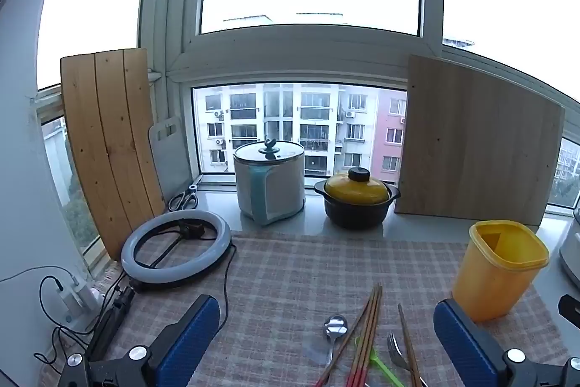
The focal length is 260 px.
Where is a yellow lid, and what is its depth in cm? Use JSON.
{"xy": [354, 188], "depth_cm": 56.3}
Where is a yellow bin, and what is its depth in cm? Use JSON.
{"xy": [485, 287], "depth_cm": 32.8}
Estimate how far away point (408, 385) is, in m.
0.286
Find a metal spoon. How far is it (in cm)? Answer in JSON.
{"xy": [335, 325], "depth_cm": 37.0}
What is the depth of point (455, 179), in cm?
62.3
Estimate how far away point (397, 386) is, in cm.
28.0
